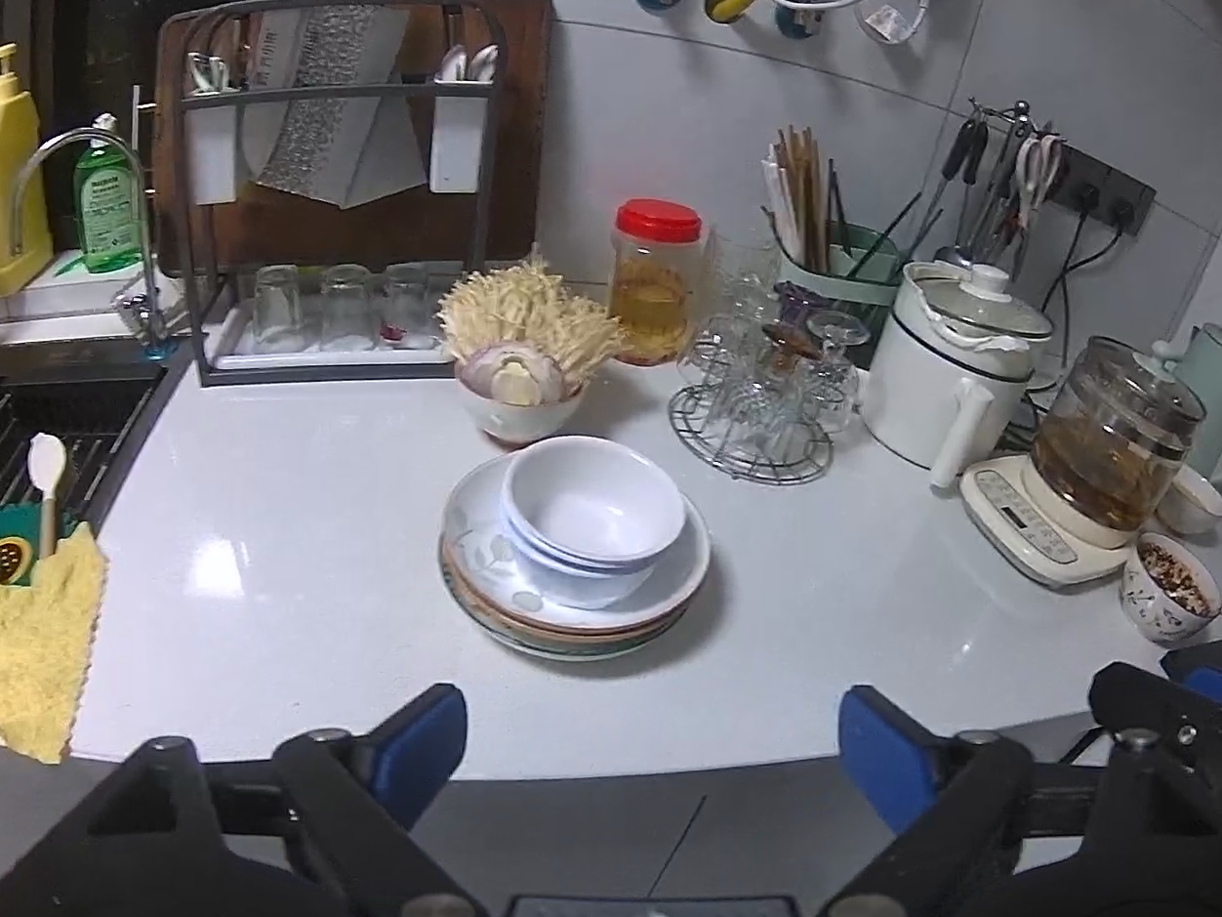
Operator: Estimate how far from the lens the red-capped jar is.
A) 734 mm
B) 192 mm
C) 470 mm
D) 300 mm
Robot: A) 734 mm
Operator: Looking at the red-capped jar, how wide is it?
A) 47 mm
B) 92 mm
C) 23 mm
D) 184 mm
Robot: B) 92 mm
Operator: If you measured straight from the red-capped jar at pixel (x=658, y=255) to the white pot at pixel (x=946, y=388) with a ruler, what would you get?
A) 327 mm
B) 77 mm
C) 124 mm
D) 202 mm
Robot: A) 327 mm
